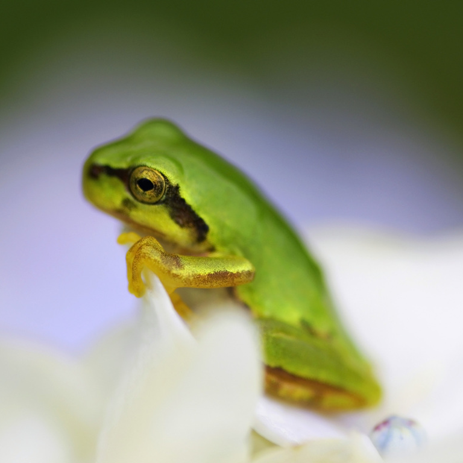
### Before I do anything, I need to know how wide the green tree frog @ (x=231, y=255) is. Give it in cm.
1.0 centimeters

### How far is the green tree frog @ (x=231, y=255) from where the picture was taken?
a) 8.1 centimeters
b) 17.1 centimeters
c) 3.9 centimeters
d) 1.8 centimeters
a

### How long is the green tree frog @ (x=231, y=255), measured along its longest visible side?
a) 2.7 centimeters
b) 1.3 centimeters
a

